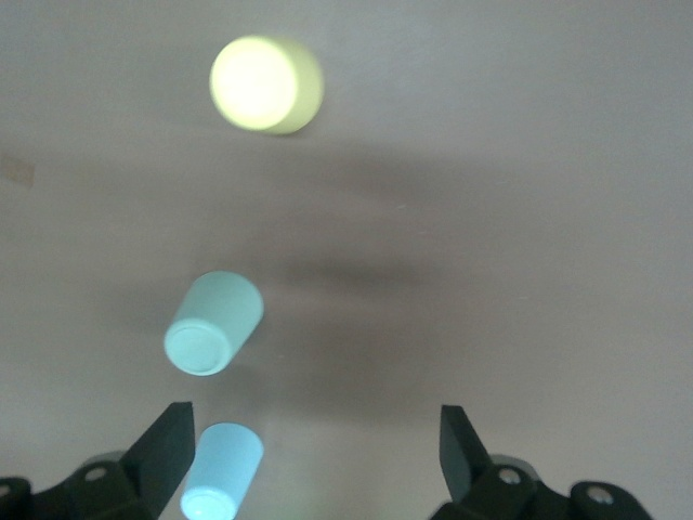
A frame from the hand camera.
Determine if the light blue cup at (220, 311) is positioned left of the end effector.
Yes.
